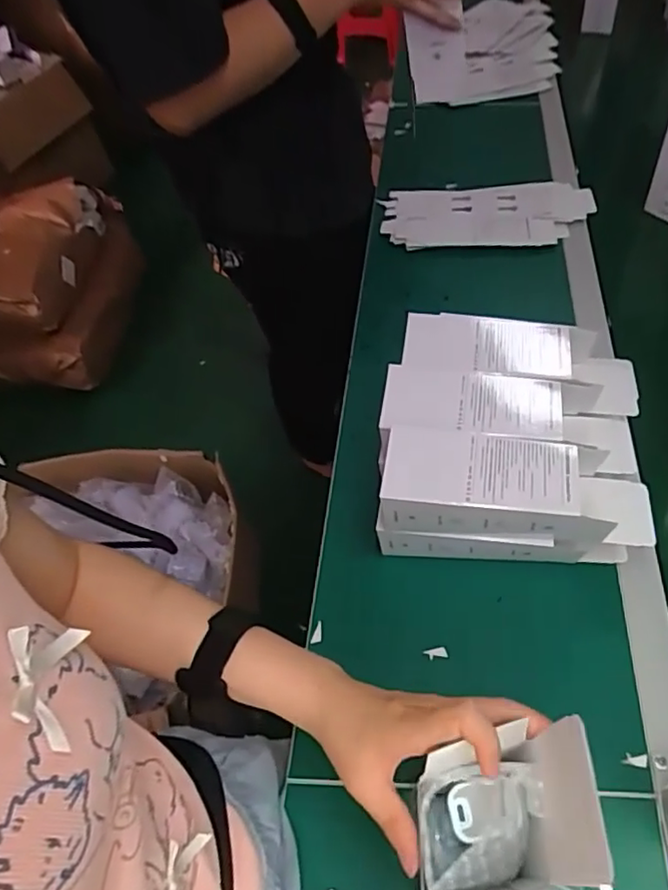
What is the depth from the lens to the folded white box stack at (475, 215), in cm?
94.5
